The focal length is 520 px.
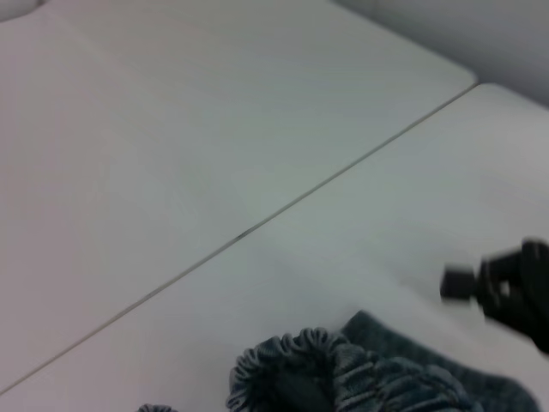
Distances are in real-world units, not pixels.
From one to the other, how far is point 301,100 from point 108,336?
0.410 metres

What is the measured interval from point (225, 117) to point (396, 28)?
0.403m

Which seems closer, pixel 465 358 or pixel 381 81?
pixel 465 358

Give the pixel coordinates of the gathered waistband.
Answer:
(296, 370)

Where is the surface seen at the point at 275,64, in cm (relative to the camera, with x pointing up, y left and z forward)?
(21.2, -1.0, 77.1)

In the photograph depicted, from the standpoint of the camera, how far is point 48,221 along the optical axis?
533 millimetres

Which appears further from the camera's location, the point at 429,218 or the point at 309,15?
the point at 309,15

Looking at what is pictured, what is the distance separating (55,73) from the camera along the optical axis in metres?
0.720

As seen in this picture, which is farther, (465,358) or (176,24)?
(176,24)

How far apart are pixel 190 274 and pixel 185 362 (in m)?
0.091

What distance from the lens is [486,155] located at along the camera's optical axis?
65.3cm

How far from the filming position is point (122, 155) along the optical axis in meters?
0.611

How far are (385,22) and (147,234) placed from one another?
609 millimetres

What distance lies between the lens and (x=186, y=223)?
543 millimetres

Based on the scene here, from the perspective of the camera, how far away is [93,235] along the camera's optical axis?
52.3cm

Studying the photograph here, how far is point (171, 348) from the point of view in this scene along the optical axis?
0.443 meters

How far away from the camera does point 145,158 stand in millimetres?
609

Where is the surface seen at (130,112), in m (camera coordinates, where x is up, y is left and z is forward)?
(0.124, 0.176, 0.670)
